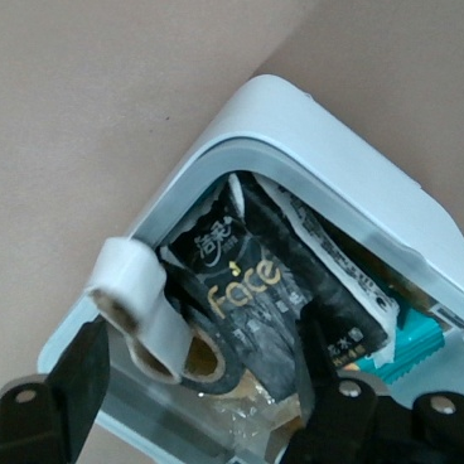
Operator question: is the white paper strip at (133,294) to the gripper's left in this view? yes
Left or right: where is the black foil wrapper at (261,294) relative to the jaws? right
